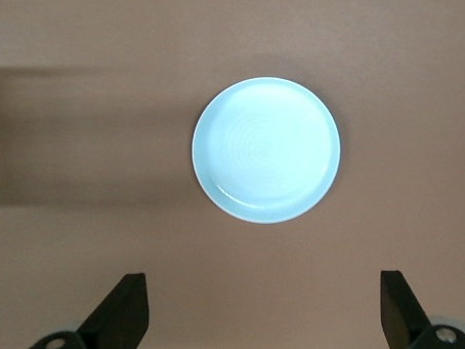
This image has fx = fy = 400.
How far the fingers are from the pale blue plate at (x=265, y=143)? Report lengths in inches. Digits only. -> 13.7
